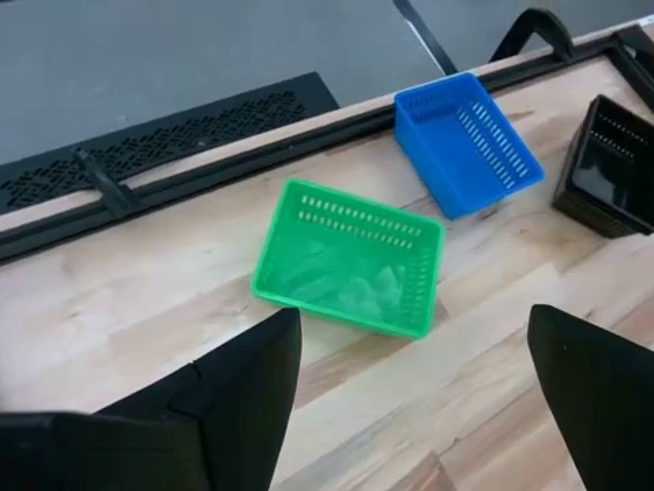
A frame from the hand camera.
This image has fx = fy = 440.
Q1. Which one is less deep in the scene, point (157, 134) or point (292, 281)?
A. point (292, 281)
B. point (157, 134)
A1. A.

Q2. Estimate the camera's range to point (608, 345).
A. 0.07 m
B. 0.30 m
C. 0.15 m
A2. A.

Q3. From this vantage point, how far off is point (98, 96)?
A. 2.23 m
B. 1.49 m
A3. B.

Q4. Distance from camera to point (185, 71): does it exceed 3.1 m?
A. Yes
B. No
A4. B.

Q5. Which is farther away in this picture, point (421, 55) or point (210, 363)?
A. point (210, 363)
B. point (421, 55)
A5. B.

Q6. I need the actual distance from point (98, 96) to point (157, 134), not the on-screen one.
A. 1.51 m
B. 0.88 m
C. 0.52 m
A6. B.

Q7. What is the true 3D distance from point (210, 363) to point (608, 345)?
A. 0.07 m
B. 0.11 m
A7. A.

